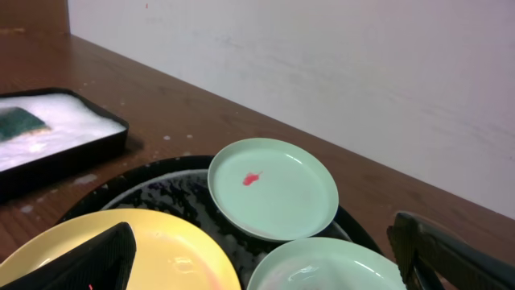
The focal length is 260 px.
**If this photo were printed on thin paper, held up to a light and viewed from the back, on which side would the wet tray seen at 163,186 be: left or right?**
Right

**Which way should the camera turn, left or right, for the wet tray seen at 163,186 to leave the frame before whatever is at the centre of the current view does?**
Right

